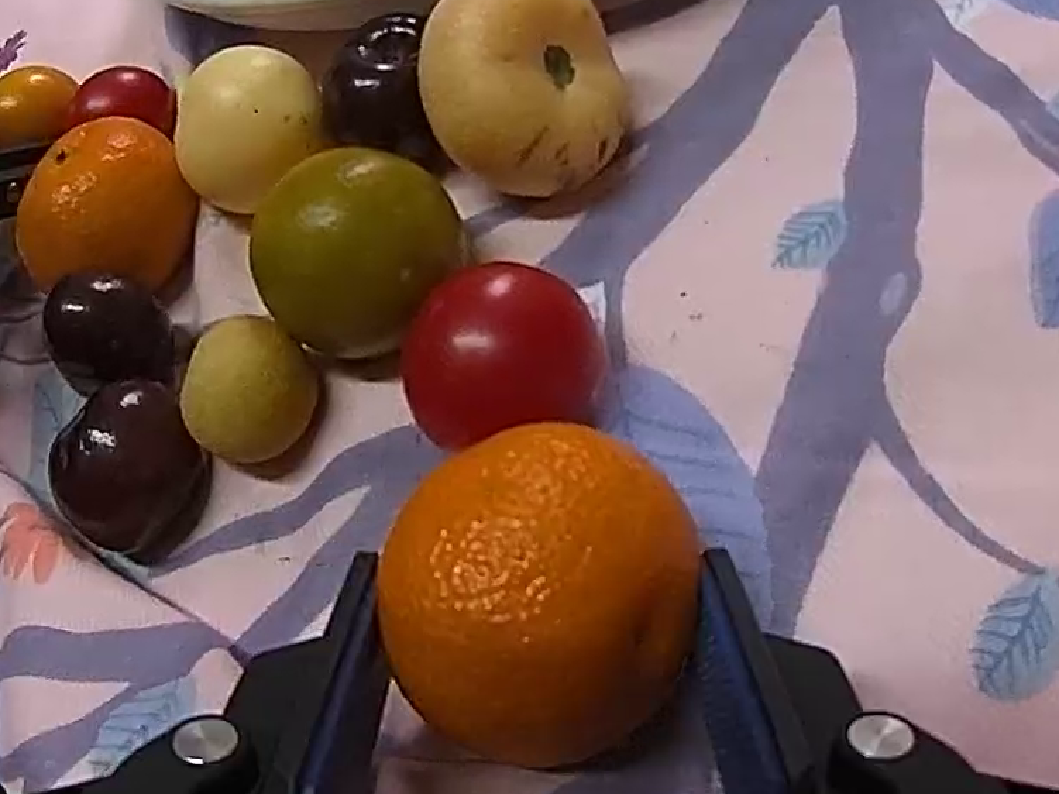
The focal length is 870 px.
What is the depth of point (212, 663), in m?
0.131
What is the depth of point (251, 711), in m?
0.082
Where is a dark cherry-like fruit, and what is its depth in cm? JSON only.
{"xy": [131, 481], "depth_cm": 14.5}
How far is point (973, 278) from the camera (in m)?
0.140
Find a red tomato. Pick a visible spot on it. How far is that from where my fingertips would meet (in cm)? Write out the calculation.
Where the fingertips would meet: at (554, 596), depth ≈ 12.9 cm
Red tomato: at (499, 347), depth ≈ 13.2 cm
Forward = object depth - fingertip depth = 13.2 - 12.9 = 0.3 cm
Right of the fingertips ≈ -0.8 cm
Down from the fingertips ≈ -3.8 cm
Straight-line distance = sqrt(forward^2 + right^2 + down^2) = sqrt(0.3^2 + (-0.8)^2 + (-3.8)^2) = 3.9 cm
